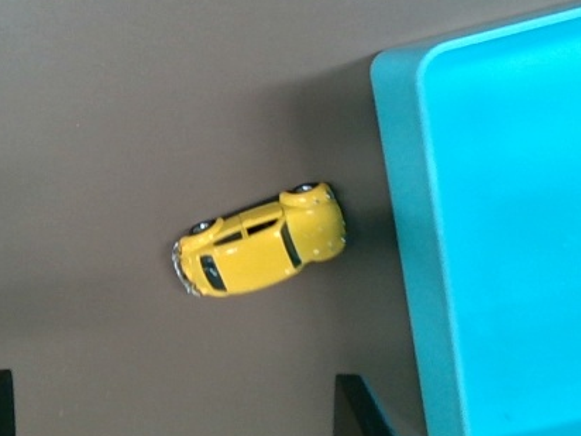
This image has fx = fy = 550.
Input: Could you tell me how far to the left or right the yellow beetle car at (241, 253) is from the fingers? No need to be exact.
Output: Right 3 centimetres
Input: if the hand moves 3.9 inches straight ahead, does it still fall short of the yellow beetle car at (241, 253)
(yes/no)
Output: Yes
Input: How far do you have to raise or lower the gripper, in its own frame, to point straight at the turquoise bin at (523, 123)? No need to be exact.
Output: Up 8 centimetres
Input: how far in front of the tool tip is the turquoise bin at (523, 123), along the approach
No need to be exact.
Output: Approx. 18 centimetres
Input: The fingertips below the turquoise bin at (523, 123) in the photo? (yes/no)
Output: Yes
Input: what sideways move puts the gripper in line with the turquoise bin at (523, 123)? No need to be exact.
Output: Right 21 centimetres
